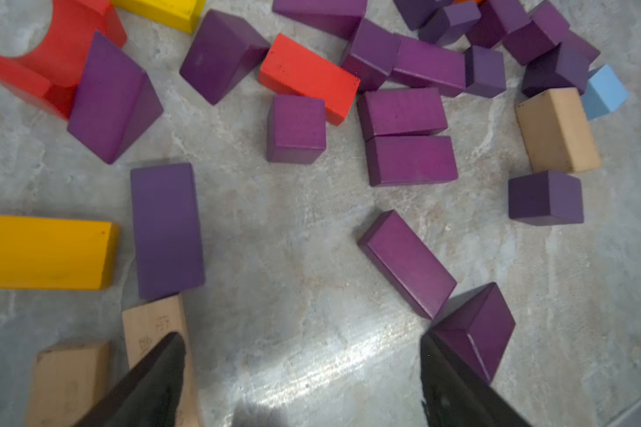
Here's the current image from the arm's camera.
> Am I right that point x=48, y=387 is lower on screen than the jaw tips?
Yes
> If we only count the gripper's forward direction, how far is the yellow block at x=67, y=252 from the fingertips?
About 4.4 cm
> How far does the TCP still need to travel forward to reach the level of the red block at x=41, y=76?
About 7.7 cm
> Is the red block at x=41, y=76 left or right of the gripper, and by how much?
12.0 cm to the left
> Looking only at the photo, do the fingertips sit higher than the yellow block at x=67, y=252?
No
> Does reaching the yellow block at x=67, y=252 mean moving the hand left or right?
Left
